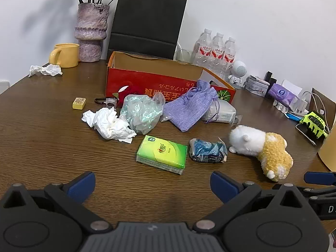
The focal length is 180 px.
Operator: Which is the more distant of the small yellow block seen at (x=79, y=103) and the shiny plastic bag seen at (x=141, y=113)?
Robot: The small yellow block.
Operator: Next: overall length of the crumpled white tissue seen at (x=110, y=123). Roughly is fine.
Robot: 7 cm.
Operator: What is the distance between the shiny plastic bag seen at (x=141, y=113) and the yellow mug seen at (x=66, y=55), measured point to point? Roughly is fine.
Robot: 44 cm.
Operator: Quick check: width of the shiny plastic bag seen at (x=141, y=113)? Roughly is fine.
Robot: 7 cm.
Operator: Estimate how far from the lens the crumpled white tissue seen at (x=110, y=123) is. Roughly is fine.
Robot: 28 cm.
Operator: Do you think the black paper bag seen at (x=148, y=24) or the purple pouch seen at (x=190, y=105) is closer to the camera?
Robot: The purple pouch.
